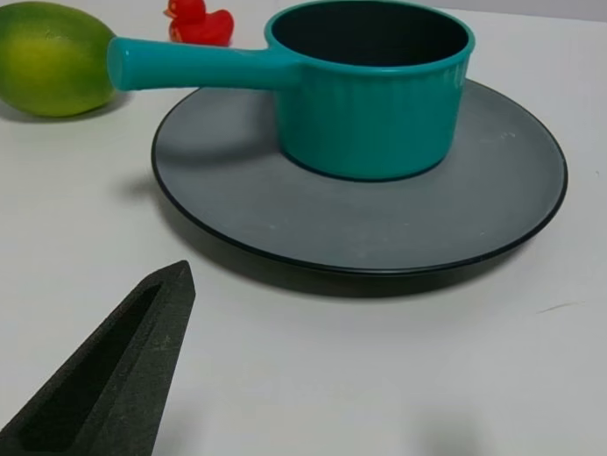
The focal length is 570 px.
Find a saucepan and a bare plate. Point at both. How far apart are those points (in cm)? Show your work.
Saucepan: pixel (367, 127), depth ≈ 29.3 cm
Bare plate: pixel (434, 222), depth ≈ 28.8 cm
Offset in the image plane ≈ 6.0 cm
Depth offset = 29.3 - 28.8 = 0.5 cm
Straight-line distance = sqrt(offset in the image plane^2 + depth offset^2) = sqrt(6.0^2 + 0.5^2) = 6.0 cm
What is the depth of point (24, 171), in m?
0.31
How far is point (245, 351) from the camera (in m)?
0.23
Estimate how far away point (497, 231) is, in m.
0.28
